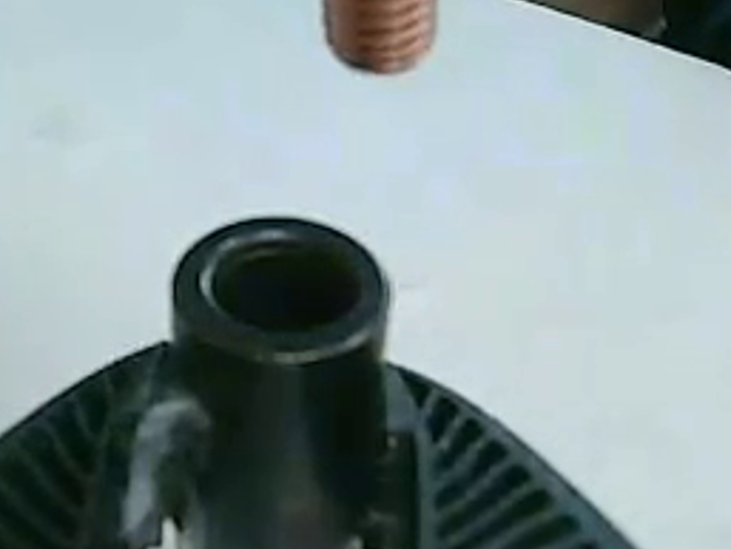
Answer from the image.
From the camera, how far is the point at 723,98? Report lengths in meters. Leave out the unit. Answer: 0.467
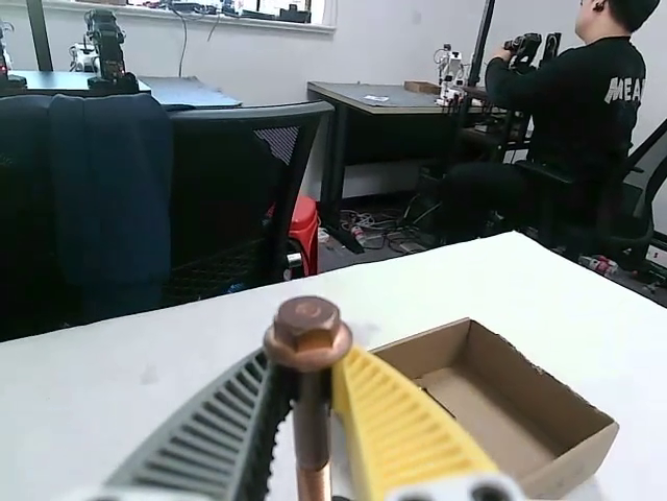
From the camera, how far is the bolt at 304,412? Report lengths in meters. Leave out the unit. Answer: 0.123
